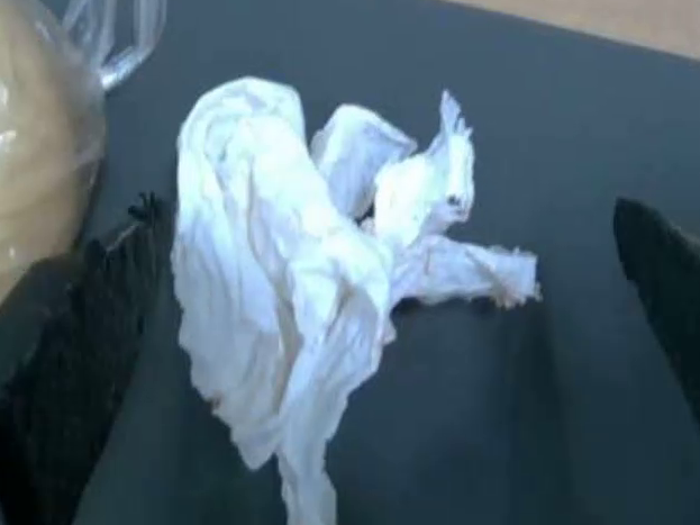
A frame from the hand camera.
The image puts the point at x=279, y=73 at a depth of 164 mm.
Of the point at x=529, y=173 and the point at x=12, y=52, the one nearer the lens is the point at x=12, y=52.
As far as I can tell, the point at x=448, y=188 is 124 mm from the camera.
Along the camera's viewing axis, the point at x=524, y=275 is 136 mm out.
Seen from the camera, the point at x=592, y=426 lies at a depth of 130 mm.
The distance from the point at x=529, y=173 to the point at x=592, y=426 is 56 mm.
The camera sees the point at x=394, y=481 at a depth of 120 mm.
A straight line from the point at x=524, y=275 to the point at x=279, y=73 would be 84 mm long.
